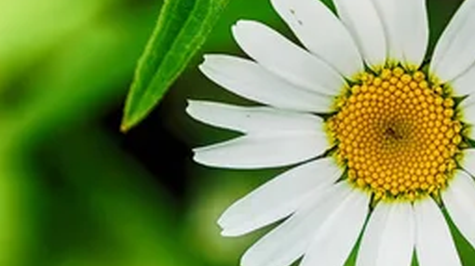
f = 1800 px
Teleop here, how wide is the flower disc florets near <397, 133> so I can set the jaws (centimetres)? I'd put it at 1.4 cm.
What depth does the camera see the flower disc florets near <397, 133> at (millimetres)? It's 185 mm away.
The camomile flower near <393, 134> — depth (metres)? Estimated at 0.185 m.
